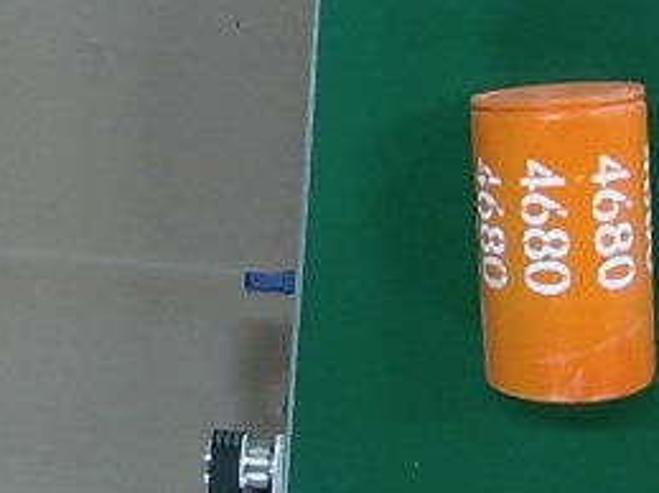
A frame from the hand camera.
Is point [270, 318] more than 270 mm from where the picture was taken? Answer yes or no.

yes

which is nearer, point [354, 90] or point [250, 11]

point [354, 90]

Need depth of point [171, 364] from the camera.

approximately 431 mm

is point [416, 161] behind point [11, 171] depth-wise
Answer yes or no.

no

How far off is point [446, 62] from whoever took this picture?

approximately 334 mm

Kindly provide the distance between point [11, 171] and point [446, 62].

approximately 171 mm

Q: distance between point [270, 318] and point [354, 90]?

approximately 119 mm

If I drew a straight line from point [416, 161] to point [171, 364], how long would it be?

approximately 141 mm

